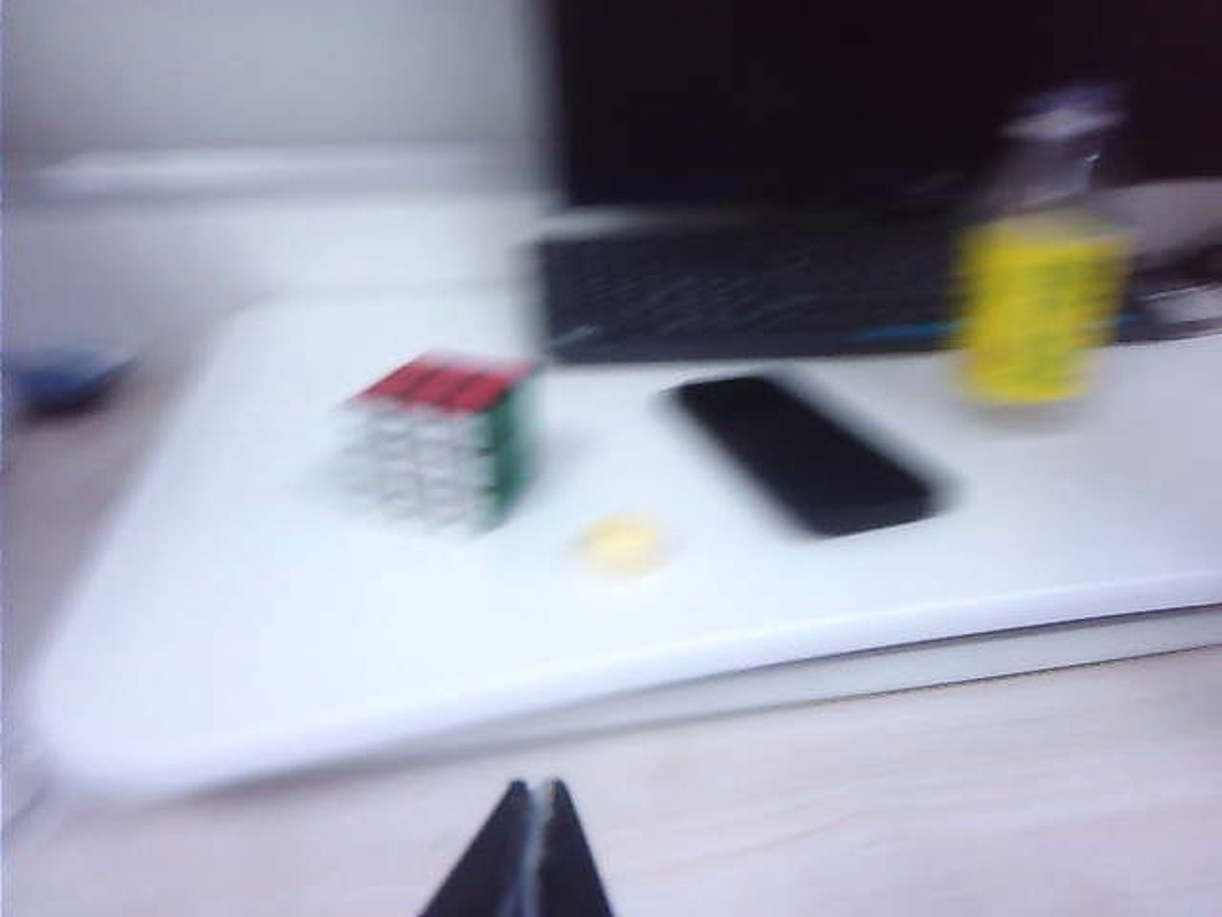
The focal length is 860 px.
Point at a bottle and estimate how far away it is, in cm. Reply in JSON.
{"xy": [1045, 256], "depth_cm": 41.7}
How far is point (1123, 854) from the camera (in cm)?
30.7
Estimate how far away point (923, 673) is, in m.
0.370
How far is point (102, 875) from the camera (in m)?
0.298
